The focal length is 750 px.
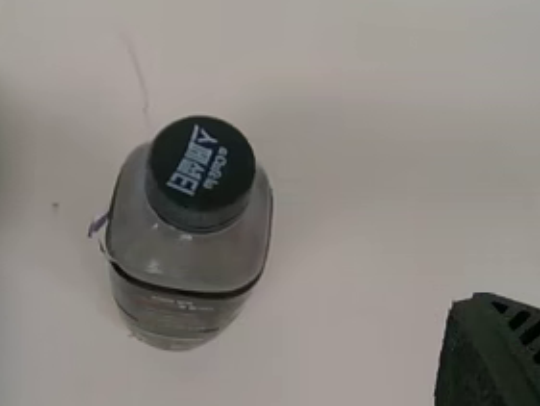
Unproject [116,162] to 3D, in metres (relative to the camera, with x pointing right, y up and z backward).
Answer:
(-0.091, 0.023, -0.440)

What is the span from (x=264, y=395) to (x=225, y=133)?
182 mm

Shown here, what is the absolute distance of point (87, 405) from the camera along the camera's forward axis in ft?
1.253

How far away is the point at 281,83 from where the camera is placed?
1.576 ft

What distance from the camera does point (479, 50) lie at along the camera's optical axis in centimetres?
51.7

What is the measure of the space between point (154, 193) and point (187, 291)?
0.163 feet

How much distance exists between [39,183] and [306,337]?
17.6 cm

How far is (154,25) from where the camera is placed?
1.579ft

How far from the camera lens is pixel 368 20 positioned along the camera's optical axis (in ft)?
1.678

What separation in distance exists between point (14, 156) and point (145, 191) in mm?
192

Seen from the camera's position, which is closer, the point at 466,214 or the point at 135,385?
the point at 135,385

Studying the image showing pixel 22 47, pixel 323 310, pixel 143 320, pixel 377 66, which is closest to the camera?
pixel 143 320

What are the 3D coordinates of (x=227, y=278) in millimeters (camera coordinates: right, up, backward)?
(-17, -29, -290)

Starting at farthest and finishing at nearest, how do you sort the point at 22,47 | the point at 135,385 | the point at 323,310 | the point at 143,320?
the point at 22,47 > the point at 323,310 > the point at 135,385 > the point at 143,320

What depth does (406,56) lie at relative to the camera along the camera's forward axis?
19.89 inches

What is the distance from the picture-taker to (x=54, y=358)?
1.275ft

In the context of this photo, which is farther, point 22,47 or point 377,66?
point 377,66

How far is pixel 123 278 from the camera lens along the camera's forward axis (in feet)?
0.974

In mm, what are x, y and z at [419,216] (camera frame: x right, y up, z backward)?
(90, -9, -460)

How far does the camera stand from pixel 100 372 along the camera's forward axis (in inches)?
15.33

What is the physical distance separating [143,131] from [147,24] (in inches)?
3.04

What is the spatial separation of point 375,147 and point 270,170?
0.070m

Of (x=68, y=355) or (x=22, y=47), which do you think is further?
(x=22, y=47)
